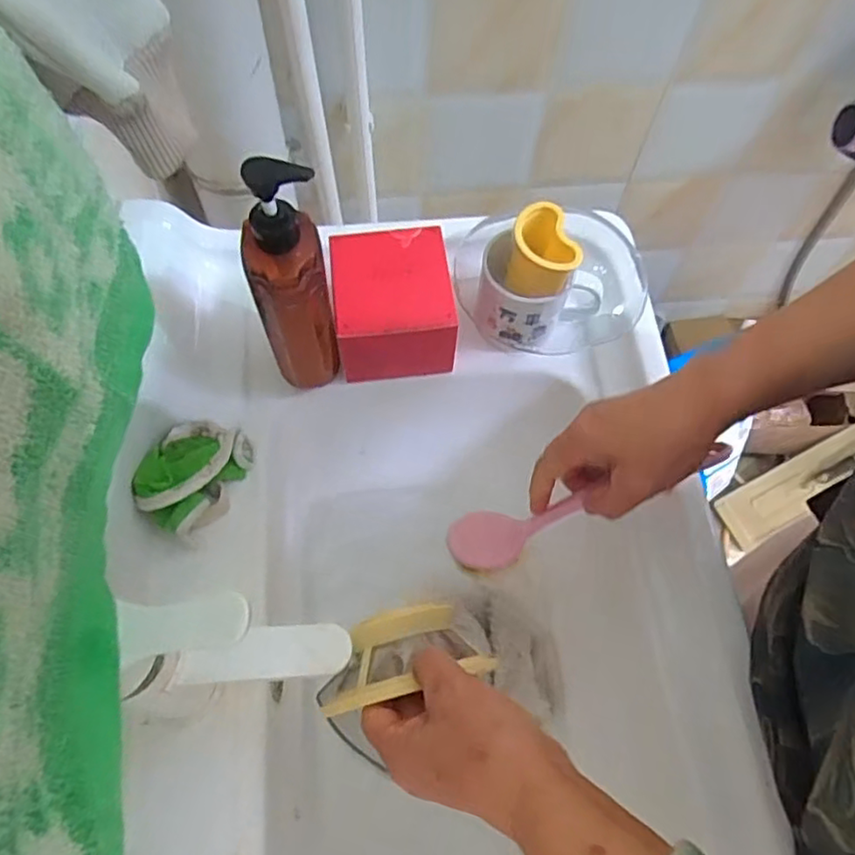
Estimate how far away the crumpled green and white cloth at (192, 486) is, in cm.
50.4
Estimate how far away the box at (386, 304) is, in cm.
55.2
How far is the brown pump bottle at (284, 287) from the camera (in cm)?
46.1
